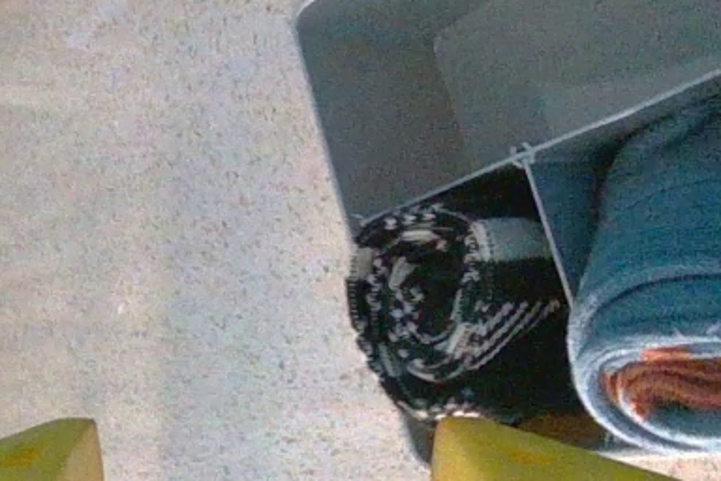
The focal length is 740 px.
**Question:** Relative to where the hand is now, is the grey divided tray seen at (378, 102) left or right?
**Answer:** right

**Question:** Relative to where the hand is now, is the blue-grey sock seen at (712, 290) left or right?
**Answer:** right

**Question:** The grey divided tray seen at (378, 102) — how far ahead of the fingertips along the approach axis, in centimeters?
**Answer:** 18.2 centimetres

